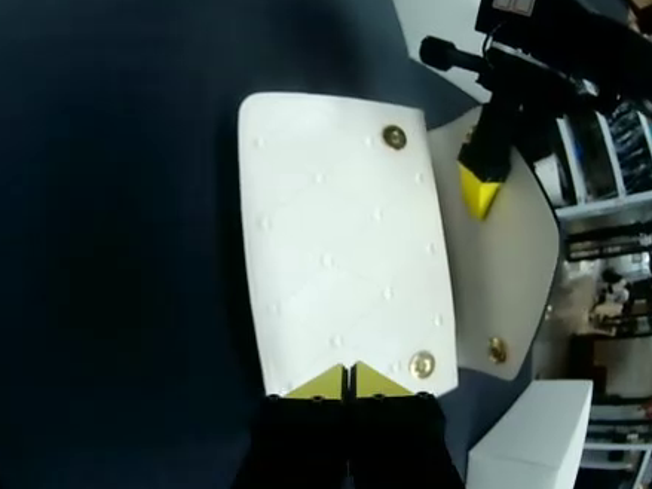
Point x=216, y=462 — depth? 171mm.
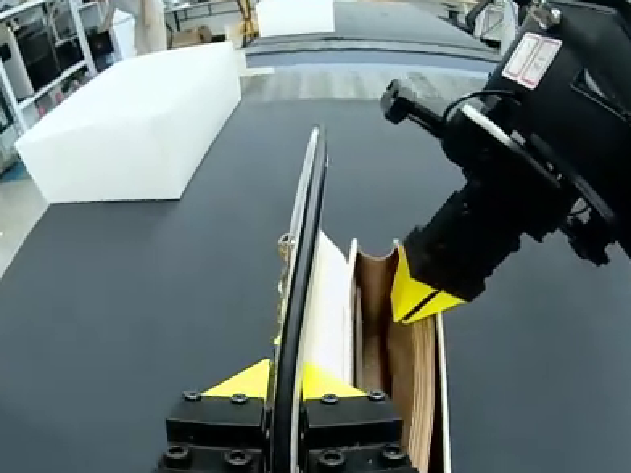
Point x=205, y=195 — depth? 493mm.
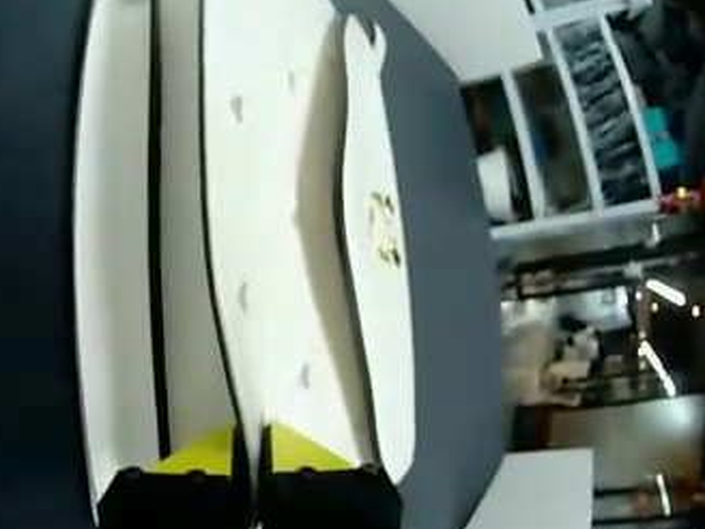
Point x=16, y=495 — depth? 88mm.
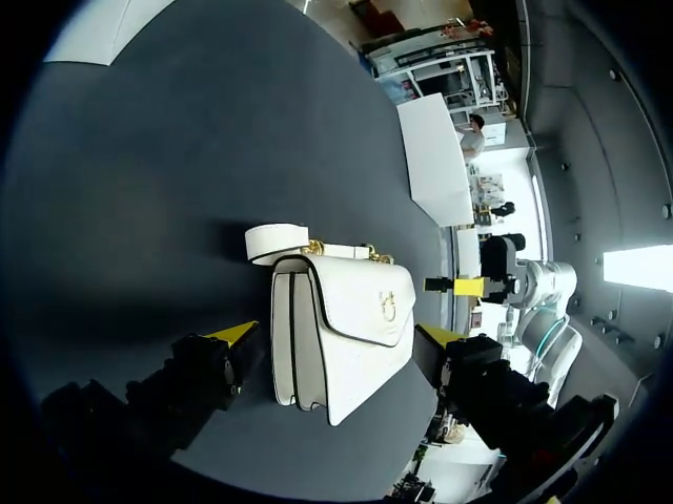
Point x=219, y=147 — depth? 147mm.
